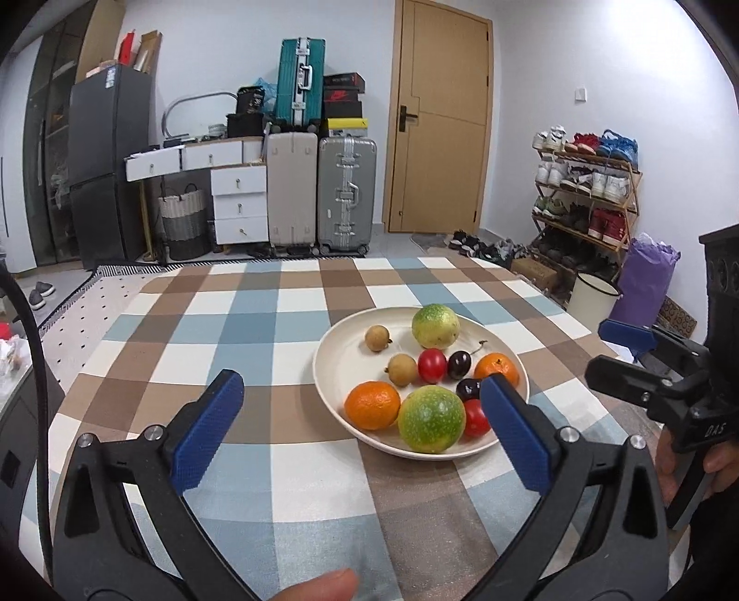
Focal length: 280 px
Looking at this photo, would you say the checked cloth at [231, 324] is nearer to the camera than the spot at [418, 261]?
yes

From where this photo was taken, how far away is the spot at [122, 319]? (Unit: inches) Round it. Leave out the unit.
13

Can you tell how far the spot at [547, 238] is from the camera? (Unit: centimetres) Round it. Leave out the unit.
184

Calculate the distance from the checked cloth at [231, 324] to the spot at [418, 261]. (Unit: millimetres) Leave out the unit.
407

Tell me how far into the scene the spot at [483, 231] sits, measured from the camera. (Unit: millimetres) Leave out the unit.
3039

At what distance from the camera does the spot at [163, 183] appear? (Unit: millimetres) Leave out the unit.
1778

